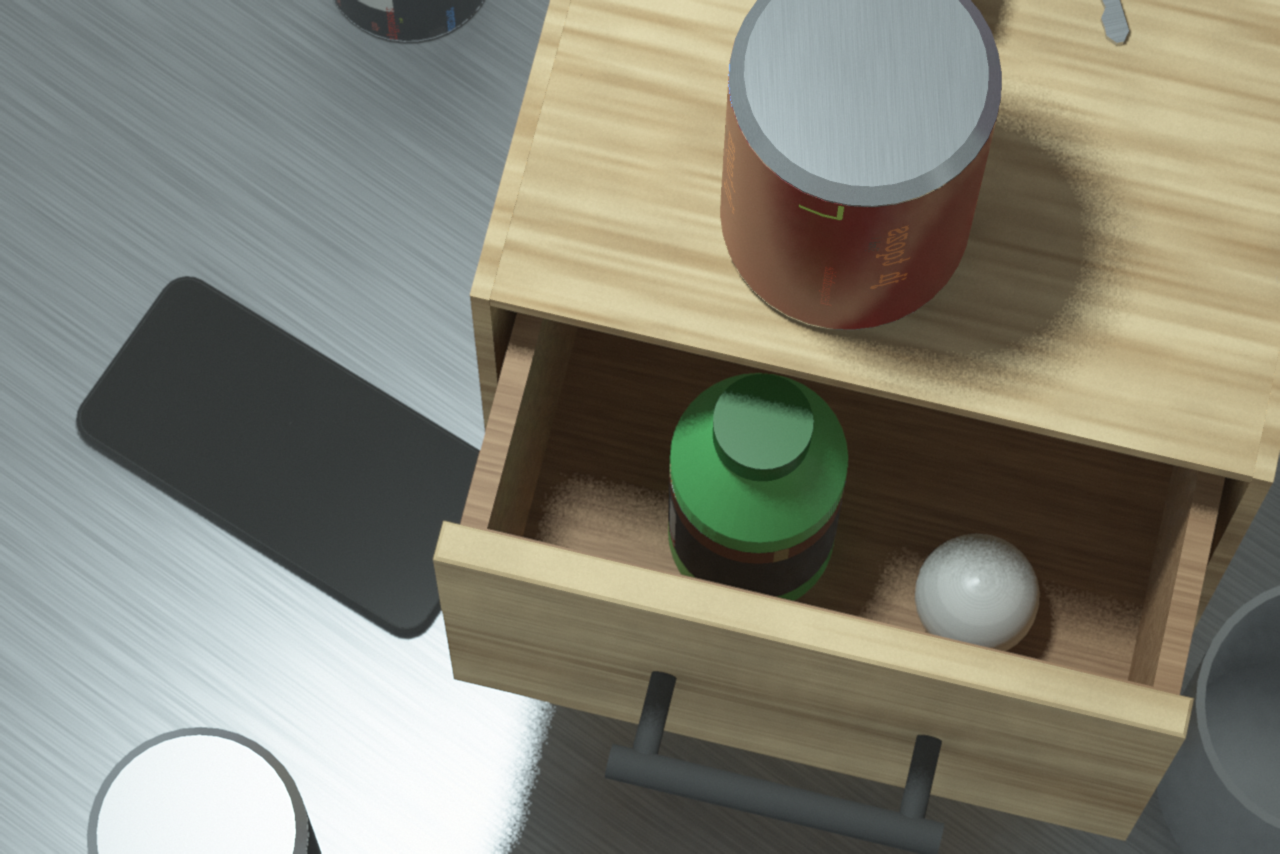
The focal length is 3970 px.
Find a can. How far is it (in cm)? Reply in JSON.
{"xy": [855, 153], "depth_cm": 106.3}
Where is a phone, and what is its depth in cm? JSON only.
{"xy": [284, 451], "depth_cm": 147.3}
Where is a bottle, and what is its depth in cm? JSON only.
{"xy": [756, 485], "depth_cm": 120.1}
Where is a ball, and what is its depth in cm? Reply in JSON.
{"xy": [977, 592], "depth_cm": 125.6}
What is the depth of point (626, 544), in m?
1.301
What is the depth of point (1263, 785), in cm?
144.0
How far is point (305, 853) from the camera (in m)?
1.328
